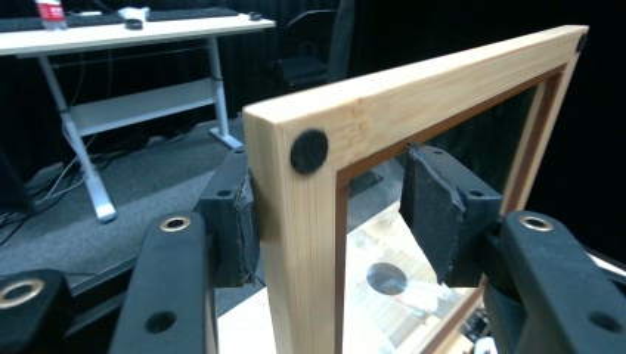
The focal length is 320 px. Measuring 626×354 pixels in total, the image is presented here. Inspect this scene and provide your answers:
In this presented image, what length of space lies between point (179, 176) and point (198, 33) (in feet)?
2.471

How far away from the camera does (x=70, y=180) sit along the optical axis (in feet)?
5.319

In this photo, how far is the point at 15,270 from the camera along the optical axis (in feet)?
3.852

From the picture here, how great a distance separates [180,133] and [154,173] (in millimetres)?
465

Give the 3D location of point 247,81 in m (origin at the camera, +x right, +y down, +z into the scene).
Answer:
(-0.457, -0.665, 2.229)

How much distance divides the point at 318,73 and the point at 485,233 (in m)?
1.942

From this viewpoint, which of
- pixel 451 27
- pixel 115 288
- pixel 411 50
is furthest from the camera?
pixel 411 50

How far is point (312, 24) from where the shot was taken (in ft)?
5.464

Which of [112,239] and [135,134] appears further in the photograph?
[135,134]

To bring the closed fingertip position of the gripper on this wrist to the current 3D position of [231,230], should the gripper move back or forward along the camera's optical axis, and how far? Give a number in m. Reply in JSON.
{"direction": "back", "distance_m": 0.033}

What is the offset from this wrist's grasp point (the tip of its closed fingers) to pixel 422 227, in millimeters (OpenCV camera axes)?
(22, 13, -18)

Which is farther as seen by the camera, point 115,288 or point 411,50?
point 411,50

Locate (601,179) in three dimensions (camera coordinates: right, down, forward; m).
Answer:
(0.744, 0.005, 0.820)

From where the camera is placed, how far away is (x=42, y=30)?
120.6 centimetres

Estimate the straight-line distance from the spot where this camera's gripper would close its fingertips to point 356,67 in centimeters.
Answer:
126.0

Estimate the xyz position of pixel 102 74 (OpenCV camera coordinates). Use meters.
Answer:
(-1.075, -0.527, 1.625)

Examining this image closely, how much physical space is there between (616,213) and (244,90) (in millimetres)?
2032

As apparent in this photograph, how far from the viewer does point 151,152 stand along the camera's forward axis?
1905 millimetres

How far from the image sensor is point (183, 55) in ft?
5.988

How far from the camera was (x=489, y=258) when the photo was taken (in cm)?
7.3

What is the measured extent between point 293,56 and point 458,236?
2.413 metres

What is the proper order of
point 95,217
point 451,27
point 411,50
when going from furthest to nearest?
1. point 95,217
2. point 411,50
3. point 451,27

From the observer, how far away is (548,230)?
0.212 feet

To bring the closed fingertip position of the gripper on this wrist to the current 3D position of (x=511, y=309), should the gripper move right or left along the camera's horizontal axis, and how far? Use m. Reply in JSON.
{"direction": "right", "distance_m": 0.031}

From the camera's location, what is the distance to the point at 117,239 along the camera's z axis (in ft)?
4.336

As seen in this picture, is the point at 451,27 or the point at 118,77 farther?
the point at 118,77

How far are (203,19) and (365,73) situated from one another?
821 mm
